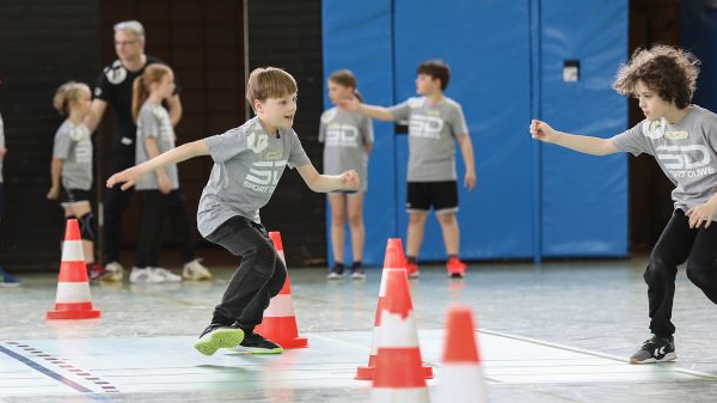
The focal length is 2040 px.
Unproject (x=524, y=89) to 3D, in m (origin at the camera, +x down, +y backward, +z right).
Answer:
(-1.09, -19.76, 1.60)

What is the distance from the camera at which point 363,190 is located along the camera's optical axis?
1775cm

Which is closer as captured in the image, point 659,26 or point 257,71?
point 257,71

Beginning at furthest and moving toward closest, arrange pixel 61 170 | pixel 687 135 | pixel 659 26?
pixel 659 26, pixel 61 170, pixel 687 135

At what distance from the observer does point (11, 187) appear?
19276 millimetres

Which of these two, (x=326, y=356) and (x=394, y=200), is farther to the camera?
(x=394, y=200)

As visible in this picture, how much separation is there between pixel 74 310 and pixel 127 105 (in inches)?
203

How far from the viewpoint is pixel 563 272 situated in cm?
1807

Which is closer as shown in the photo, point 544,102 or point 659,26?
point 544,102

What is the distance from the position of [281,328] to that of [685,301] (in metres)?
4.05

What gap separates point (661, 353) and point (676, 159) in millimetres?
942

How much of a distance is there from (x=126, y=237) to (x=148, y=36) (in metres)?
2.47

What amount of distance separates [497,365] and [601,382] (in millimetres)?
895

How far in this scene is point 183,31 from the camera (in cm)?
2504

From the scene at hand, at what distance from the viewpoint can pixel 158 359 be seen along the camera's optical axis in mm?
9689

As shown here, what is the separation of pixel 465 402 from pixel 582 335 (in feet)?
19.0

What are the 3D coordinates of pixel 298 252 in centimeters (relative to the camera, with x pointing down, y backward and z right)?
(50, -1973, -58)

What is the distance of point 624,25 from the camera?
19934 mm

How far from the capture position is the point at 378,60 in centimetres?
1951

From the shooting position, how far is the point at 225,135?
10.00m

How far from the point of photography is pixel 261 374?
8.88 metres

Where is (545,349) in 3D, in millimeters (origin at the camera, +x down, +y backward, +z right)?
(726, -10007, 916)

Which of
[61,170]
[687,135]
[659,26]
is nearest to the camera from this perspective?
[687,135]
